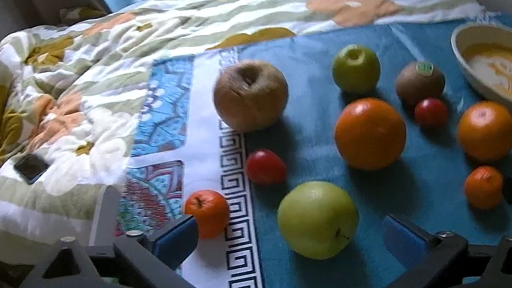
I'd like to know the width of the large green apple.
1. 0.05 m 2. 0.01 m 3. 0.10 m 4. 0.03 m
1. 0.05 m
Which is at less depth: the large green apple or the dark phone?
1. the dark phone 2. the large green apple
2. the large green apple
